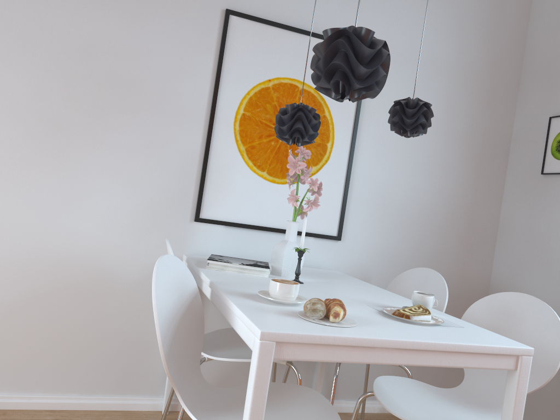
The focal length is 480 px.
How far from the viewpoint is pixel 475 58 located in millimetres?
2842

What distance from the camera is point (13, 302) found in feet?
7.07

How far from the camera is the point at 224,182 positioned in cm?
241

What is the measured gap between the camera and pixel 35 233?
7.11ft

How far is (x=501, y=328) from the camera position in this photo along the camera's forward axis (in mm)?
1912

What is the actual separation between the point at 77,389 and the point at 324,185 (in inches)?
61.3

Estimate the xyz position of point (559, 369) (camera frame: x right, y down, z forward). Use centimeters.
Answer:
(148, 83, 244)

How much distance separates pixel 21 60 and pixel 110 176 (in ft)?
2.04

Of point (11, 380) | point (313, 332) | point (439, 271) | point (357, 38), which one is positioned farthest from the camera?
point (439, 271)

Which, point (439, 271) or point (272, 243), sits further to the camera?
point (439, 271)

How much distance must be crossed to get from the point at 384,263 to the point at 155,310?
174cm

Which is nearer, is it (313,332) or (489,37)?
(313,332)

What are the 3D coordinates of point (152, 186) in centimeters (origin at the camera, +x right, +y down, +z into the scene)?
(-54, -9, 231)

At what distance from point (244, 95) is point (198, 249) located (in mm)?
795

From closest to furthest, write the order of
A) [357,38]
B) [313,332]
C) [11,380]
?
[313,332] < [357,38] < [11,380]

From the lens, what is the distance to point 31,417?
211 cm

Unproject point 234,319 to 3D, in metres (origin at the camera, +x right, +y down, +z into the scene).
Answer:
(-0.09, 0.33, 1.38)

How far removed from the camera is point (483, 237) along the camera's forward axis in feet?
9.57

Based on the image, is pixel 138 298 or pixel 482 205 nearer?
pixel 138 298

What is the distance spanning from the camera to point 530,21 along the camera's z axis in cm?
294

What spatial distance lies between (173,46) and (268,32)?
489 millimetres

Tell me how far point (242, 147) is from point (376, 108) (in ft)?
2.62

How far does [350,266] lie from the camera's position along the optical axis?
265cm
